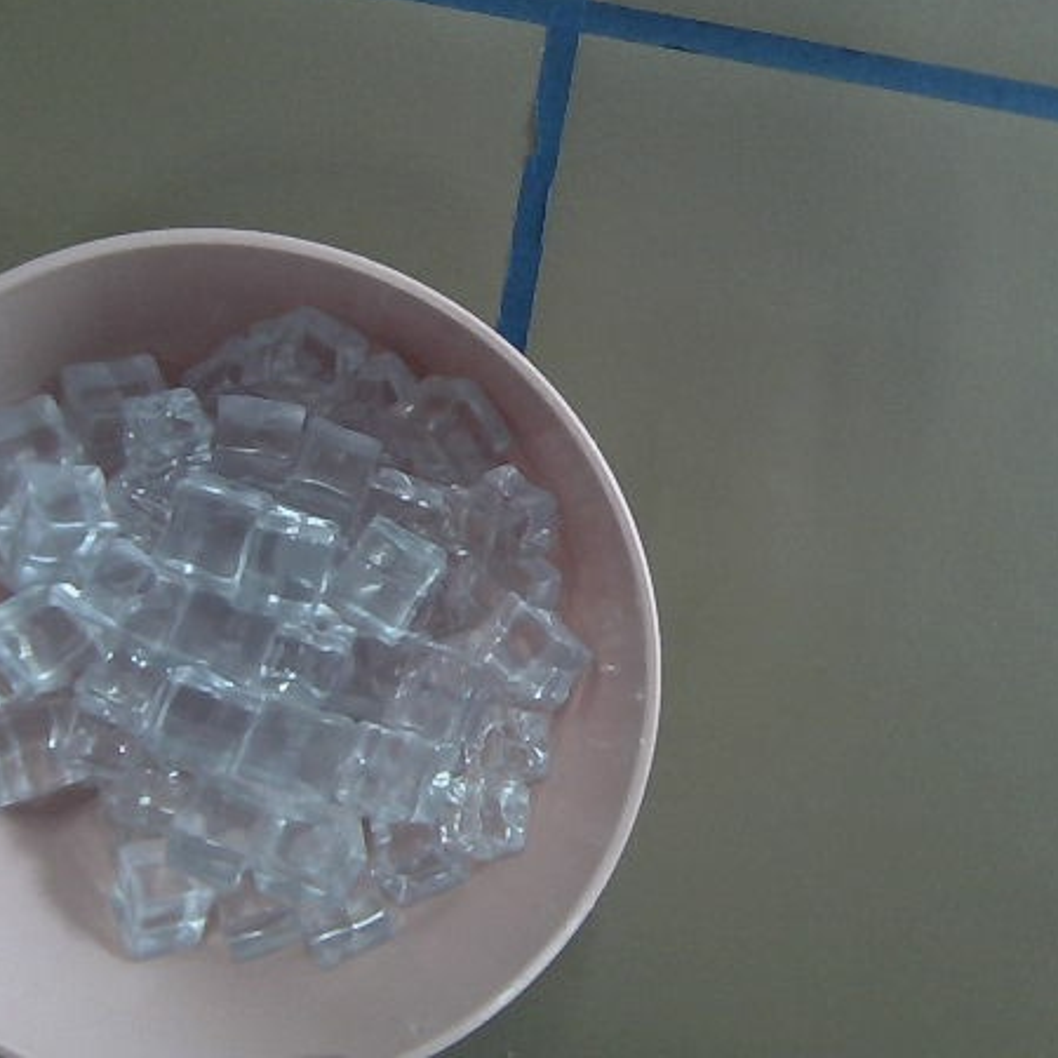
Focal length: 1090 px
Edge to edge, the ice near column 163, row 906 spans 2.5 cm.
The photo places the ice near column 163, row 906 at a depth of 29.2 cm.
